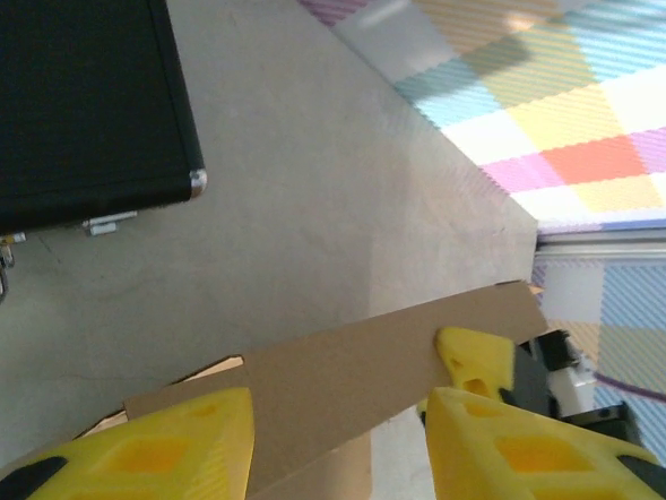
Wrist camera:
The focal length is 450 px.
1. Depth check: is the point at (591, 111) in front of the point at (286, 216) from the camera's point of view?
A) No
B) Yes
A) No
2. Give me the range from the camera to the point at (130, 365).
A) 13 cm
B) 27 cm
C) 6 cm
B) 27 cm
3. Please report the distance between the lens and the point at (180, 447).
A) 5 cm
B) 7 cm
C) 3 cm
B) 7 cm
